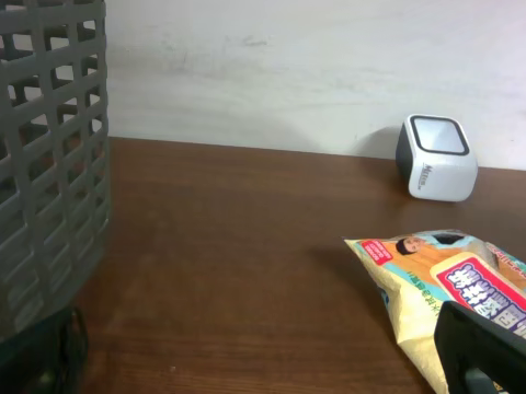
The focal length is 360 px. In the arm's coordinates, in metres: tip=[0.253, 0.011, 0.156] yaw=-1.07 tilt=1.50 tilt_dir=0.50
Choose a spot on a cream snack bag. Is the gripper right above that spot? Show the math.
Cream snack bag: at (432, 267)
Going straight down, the gripper lands: below the image
Gap right in the image ≈ 0.157 m
Gap up in the image ≈ 0.172 m
Image right, in the arm's axes = (cos(yaw), sin(yaw)) = (cos(-1.07), sin(-1.07)) = (0.480, -0.877)
Image up, in the arm's axes = (-sin(yaw), cos(yaw)) = (0.877, 0.480)
Move = gap right * image right + gap up * image up = 0.157 * (0.480, -0.877) + 0.172 * (0.877, 0.480) = (0.226, -0.055) m
Goal = tip + move = (0.253, 0.011) + (0.226, -0.055) = (0.479, -0.044) m
Distance to move = sqrt(0.226^2 + (-0.055)^2) = 0.233 m
Lined up (within 0.02 m)? 0.233 >= 0.02, so no
